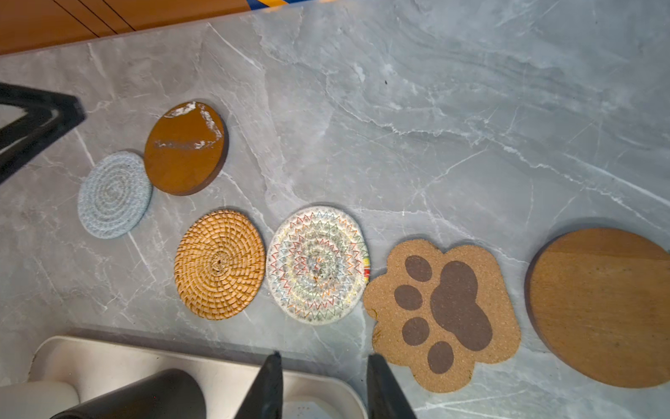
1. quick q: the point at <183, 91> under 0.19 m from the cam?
No.
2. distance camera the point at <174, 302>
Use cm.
Approx. 30.8 cm.
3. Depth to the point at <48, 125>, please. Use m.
Approx. 0.178 m.
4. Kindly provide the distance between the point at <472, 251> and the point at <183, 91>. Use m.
Approx. 0.384 m.
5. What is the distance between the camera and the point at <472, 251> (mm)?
Approx. 252 mm.
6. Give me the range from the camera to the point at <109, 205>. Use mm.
Approx. 346 mm.
